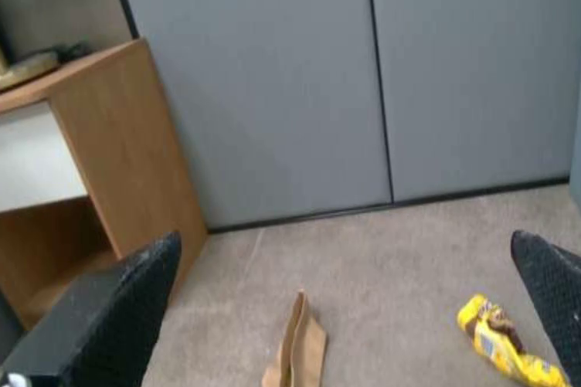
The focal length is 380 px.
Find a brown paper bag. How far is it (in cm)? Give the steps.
Location: (292, 379)
Edges: (278, 351), (322, 369)
Size in pixels = sqrt((322 - 278)^2 + (369 - 351)^2) = 48 px
Real size: about 8.2 cm
Depth = focal length * real size / size in pixels = 380 * 8.2 / 48 = 64.9 cm
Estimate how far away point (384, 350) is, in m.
0.651
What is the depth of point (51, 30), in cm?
94.6
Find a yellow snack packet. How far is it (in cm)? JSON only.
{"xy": [482, 320], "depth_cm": 62.1}
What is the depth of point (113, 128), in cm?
80.1
